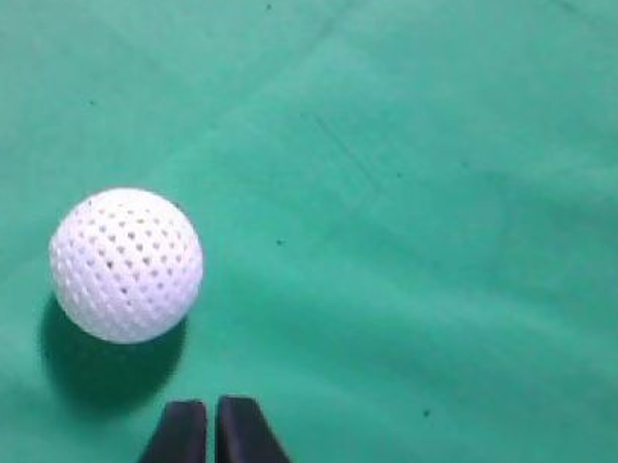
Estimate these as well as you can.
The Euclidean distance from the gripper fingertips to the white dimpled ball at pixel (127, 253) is 2.6 inches.
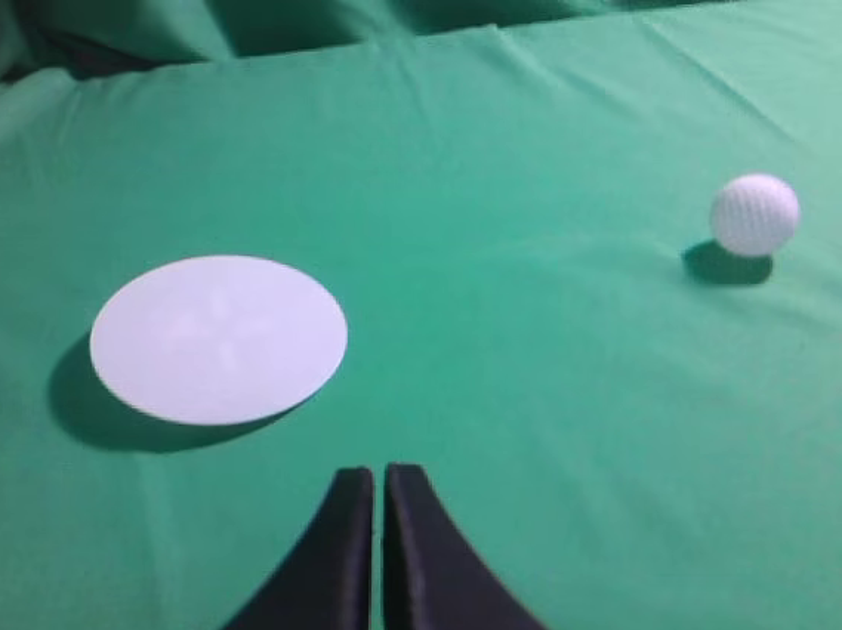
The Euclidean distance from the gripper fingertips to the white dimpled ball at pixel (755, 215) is 11.6 inches.
